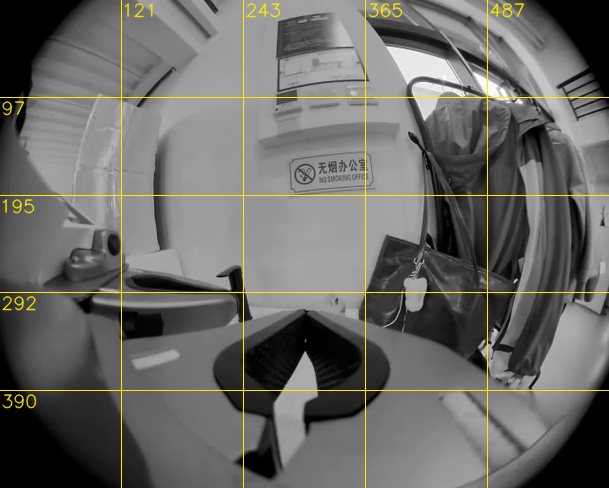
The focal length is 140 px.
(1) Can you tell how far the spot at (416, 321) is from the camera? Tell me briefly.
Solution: Maybe 25.9 cm.
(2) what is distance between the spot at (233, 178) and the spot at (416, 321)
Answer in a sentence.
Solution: It's about 66.9 cm.
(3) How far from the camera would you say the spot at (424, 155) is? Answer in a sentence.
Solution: It's roughly 28.7 cm from the lens.
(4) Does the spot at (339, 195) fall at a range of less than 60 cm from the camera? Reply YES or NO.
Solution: YES
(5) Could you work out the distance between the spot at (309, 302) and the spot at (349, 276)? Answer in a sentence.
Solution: They're about 15.3 cm apart.
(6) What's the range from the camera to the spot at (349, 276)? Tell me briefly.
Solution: Roughly 41.8 cm.
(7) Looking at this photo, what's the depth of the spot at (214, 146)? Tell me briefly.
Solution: Roughly 43.4 cm.
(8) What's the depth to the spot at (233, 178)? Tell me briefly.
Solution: Somewhere near 44.2 cm.
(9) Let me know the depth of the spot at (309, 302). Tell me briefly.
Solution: Looks like 44.9 cm.
